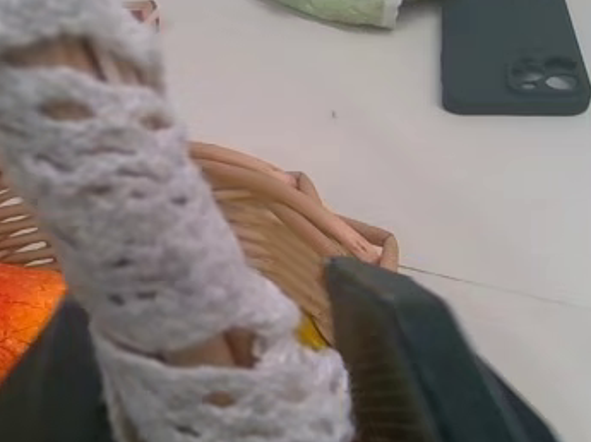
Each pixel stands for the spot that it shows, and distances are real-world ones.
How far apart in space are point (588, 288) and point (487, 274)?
0.121 ft

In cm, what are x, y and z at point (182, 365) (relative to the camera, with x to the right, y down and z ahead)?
(-1.0, 1.2, 5.6)

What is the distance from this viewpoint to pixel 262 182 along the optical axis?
191mm

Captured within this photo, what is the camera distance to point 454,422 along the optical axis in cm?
6.4

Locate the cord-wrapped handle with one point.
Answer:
(167, 271)

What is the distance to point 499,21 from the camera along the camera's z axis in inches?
16.70

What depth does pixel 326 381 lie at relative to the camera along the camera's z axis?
0.06 meters

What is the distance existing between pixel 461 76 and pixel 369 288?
0.33 m

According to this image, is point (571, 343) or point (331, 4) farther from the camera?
point (331, 4)

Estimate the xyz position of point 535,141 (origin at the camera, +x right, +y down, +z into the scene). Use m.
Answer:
(0.115, -0.039, 0.354)

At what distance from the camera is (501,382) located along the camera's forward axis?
7.2cm

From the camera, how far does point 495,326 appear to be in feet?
0.88

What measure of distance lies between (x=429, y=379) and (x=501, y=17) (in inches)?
15.71

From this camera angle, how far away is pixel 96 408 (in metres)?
0.06

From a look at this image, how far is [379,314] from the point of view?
76 millimetres

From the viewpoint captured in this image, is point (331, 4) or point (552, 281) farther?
point (331, 4)

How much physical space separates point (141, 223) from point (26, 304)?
0.466 feet
